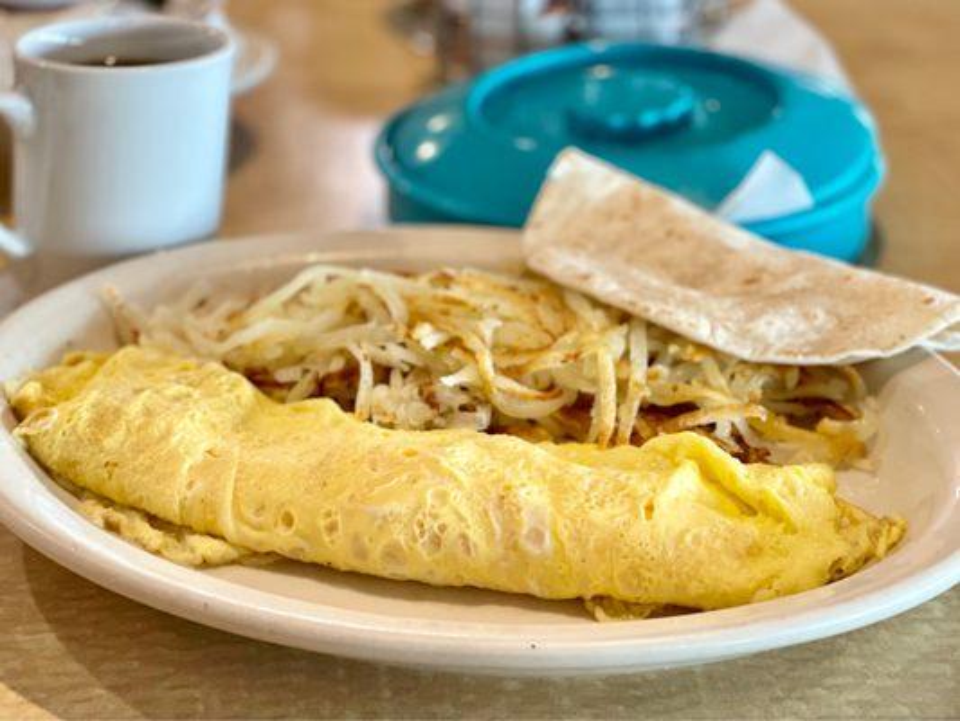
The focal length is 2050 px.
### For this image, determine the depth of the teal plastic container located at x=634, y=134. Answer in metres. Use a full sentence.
The teal plastic container located at x=634, y=134 lies at roughly 0.776 metres from the camera.

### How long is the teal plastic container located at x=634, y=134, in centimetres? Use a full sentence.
Measured end to end, the teal plastic container located at x=634, y=134 is approximately 18.9 centimetres.

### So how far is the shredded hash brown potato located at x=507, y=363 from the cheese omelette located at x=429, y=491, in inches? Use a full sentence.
The segment joining the shredded hash brown potato located at x=507, y=363 and the cheese omelette located at x=429, y=491 has a length of 3.4 inches.

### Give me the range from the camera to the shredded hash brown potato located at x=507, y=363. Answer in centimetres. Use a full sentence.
The shredded hash brown potato located at x=507, y=363 sits 63.8 centimetres from the camera.

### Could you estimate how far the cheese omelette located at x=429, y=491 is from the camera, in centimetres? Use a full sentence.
The distance from the camera to the cheese omelette located at x=429, y=491 is 56.3 centimetres.

